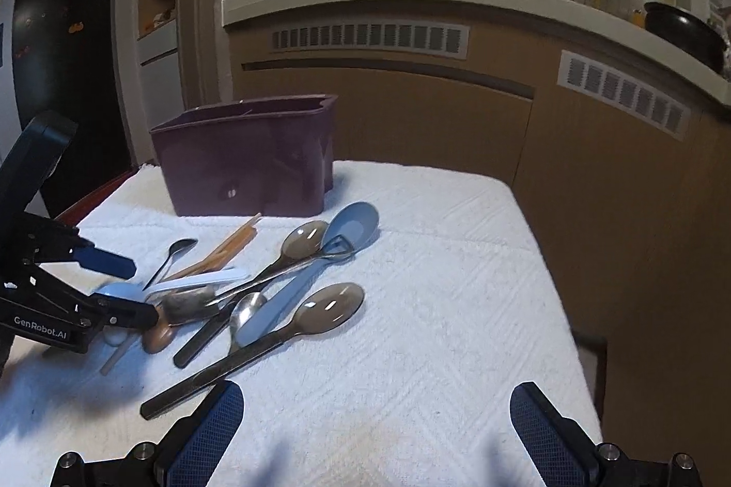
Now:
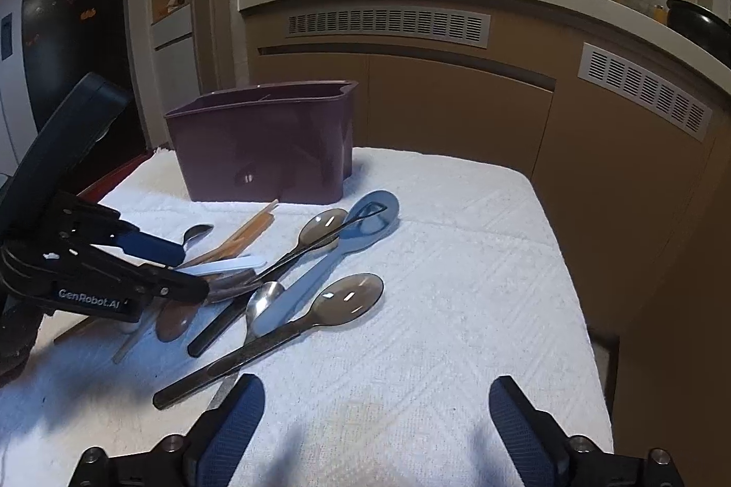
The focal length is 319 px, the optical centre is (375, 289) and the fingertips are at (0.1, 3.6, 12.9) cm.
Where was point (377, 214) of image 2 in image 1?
[357, 225]
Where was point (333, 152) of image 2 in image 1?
[314, 166]
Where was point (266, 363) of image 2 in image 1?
[250, 372]
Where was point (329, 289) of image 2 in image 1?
[310, 299]
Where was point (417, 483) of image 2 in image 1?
out of view
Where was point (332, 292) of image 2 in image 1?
[314, 302]
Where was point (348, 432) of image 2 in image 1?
[332, 438]
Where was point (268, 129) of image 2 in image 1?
[250, 144]
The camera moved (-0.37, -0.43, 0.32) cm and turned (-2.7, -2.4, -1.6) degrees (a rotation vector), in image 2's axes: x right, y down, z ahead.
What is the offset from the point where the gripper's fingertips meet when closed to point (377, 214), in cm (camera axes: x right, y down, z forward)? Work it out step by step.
Match in image 1: (357, 225)
Lens distortion: small
Corrected for the turn = (357, 225) rotated by (2.7, 2.4, 1.6) degrees = (372, 209)
Disparity in x = 372 - 377 = -5 px, too small to triangulate
Depth by eye ≈ 25.2 cm
Right of the camera = (x - centre x) · depth / focal length = (377 - 375) · 25.2 / 319 = 0.2 cm
Down from the camera = (y - centre y) · depth / focal length = (214 - 289) · 25.2 / 319 = -5.9 cm
From the fingertips = (right, down, depth) - fingertips = (0.2, -5.9, 25.2) - (0.1, 3.6, 12.9) = (0.1, -9.5, 12.3) cm
Would closing now pinch that exact spot? no
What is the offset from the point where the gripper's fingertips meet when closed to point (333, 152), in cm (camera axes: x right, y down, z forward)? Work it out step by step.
Match in image 1: (314, 166)
Lens distortion: small
Corrected for the turn = (314, 166) rotated by (2.7, 2.4, 1.6) degrees = (330, 148)
Disparity in y = 148 - 152 = -4 px, too small to triangulate
Depth by eye ≈ 25.9 cm
Right of the camera ≈ -3.6 cm
Down from the camera ≈ -12.0 cm
From the fingertips = (right, down, depth) - fingertips = (-3.6, -12.0, 25.9) - (0.1, 3.6, 12.9) = (-3.7, -15.6, 13.0) cm
Would closing now pinch that exact spot? no
